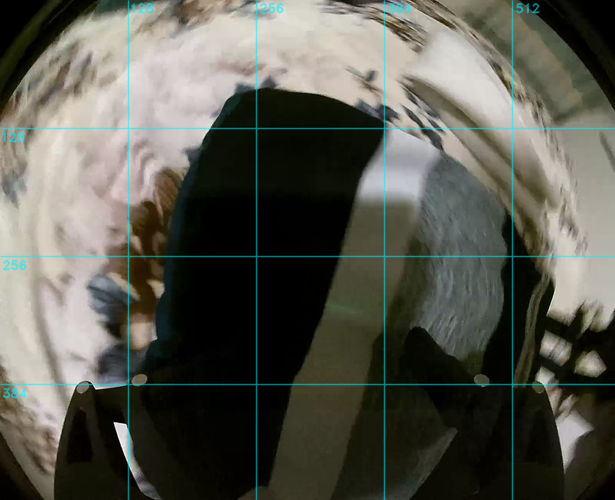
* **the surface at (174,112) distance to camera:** 12.0 centimetres
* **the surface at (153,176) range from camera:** 11.2 centimetres
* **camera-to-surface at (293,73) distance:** 15.1 centimetres
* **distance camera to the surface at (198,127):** 12.4 centimetres
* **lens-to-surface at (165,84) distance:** 12.1 centimetres
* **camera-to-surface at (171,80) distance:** 12.3 centimetres
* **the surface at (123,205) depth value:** 10.5 centimetres
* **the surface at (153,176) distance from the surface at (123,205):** 2.5 centimetres
